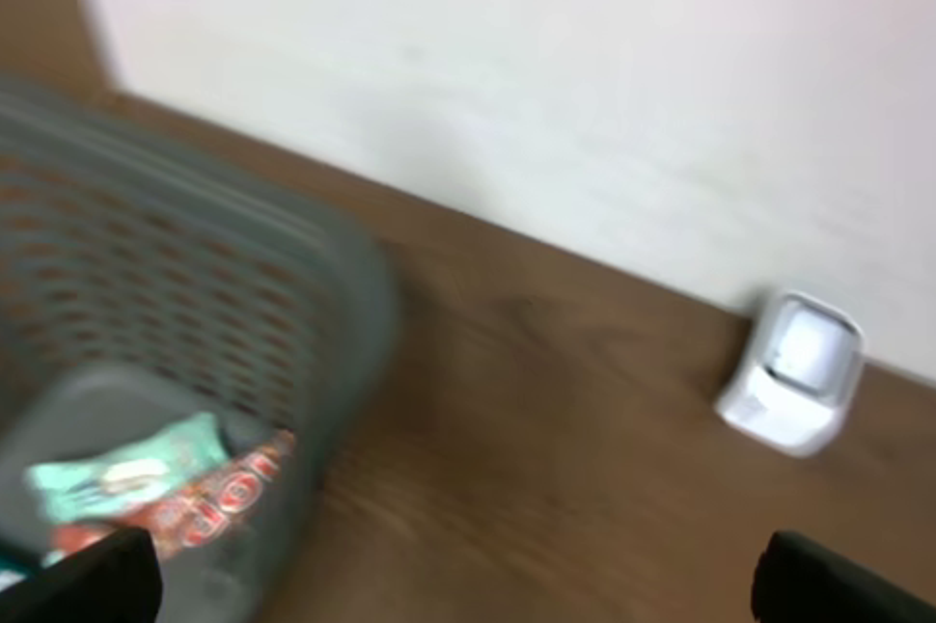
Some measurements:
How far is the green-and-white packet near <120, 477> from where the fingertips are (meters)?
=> The fingertips are 0.430 m from the green-and-white packet near <120, 477>.
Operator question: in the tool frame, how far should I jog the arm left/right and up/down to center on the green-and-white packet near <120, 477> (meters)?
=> To center the green-and-white packet near <120, 477> on the tool axis, the gripper moves 0.238 m to the left and 0.211 m down.
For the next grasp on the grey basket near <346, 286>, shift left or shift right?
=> Left, as far as I can tell.
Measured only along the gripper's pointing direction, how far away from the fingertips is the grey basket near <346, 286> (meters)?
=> That'd be 0.217 m.
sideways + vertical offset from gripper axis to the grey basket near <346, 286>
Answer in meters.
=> The alignment correction needed for the grey basket near <346, 286> in the end effector's frame is 0.051 m to the left and 0.038 m down.
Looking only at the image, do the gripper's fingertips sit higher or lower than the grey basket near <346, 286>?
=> The gripper's fingertips are lower in the image.
